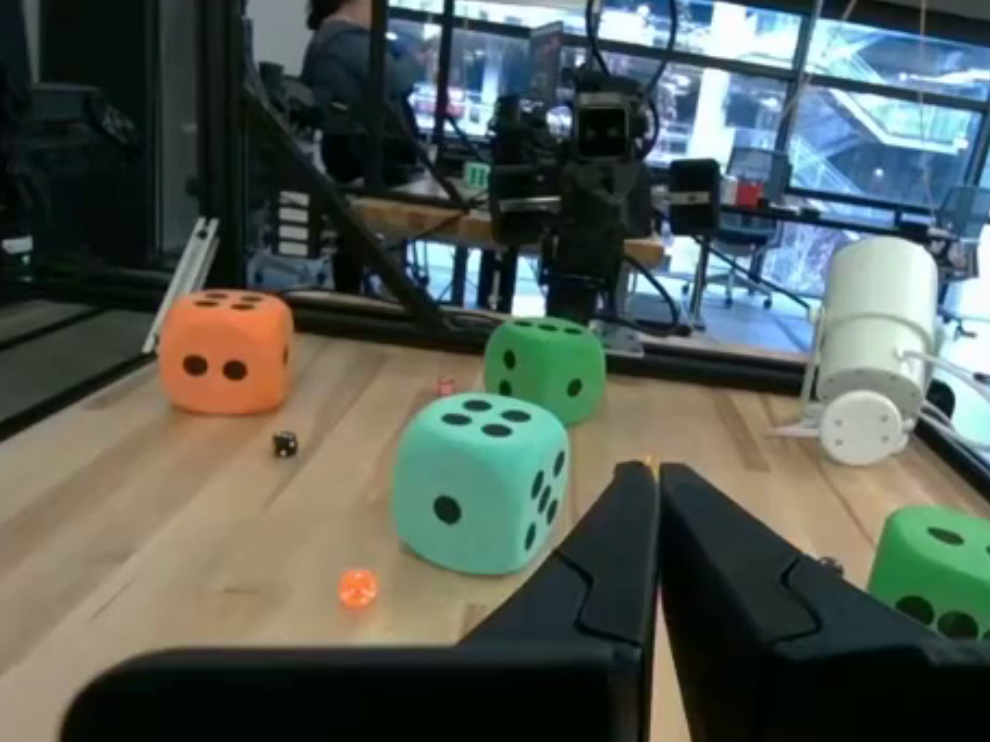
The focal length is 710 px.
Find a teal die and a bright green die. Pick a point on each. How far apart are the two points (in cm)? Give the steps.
Teal die: at (484, 444), depth ≈ 37.3 cm
Bright green die: at (962, 573), depth ≈ 31.9 cm
Gap in the image plane ≈ 23.1 cm
Depth gap = 37.3 - 31.9 = 5.4 cm
Total distance = sqrt(gap in the image plane^2 + depth gap^2) = sqrt(23.1^2 + 5.4^2) = 23.7 cm
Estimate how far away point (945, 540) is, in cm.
34.7
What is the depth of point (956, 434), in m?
0.663
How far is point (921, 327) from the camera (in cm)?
62.5
